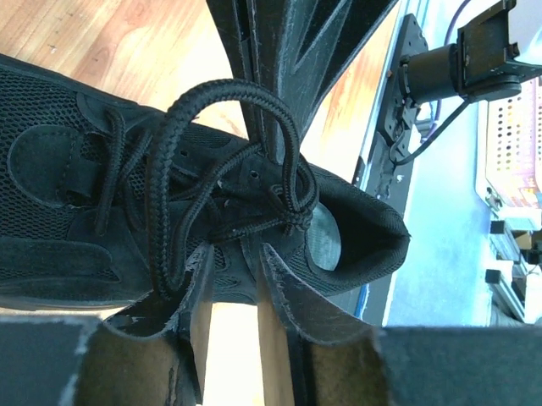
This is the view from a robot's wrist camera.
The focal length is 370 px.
Query: Is the shoe within a radius of 7.2 inches around the gripper fingertips? Format: JSON
Result: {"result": true}
